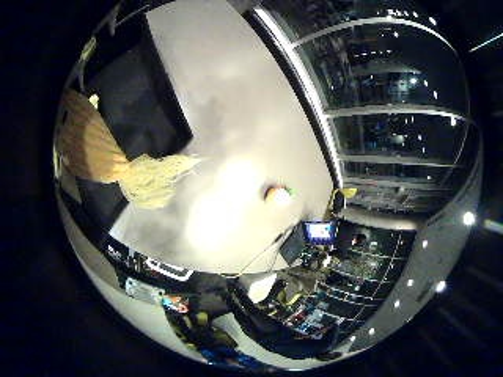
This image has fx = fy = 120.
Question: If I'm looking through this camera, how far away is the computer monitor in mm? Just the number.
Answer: 724

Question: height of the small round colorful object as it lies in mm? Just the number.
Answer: 83

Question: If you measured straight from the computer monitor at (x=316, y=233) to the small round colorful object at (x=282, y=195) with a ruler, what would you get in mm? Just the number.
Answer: 573

